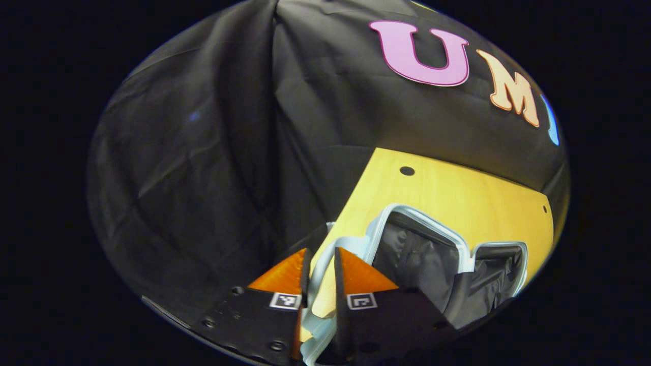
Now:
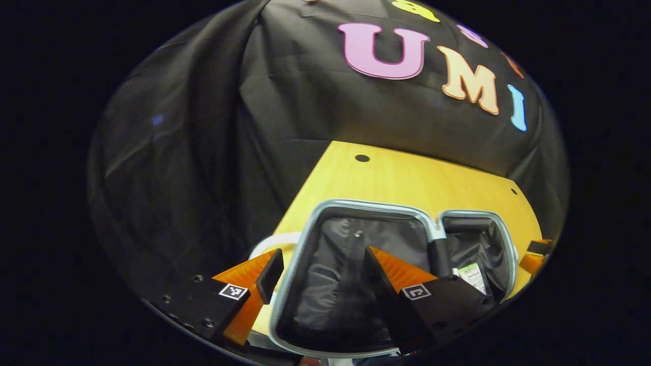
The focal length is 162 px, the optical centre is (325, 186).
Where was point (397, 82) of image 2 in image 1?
[444, 89]
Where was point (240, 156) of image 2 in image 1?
[282, 163]
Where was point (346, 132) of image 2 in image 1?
[390, 140]
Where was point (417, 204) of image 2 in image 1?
[459, 226]
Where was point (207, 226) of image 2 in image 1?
[248, 231]
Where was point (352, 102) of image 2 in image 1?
[397, 109]
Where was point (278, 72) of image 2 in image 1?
[315, 75]
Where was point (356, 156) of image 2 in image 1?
[400, 168]
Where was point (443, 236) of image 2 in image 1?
[472, 268]
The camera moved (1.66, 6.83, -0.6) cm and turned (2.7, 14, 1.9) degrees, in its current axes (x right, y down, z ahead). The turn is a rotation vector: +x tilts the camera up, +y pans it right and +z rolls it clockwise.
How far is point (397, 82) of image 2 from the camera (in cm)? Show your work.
In image 1: (444, 89)
Lens distortion: too large to triangulate
Depth by eye ≈ 41.3 cm
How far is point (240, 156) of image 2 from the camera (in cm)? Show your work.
In image 1: (282, 163)
Lens distortion: too large to triangulate
Depth by eye ≈ 59.7 cm
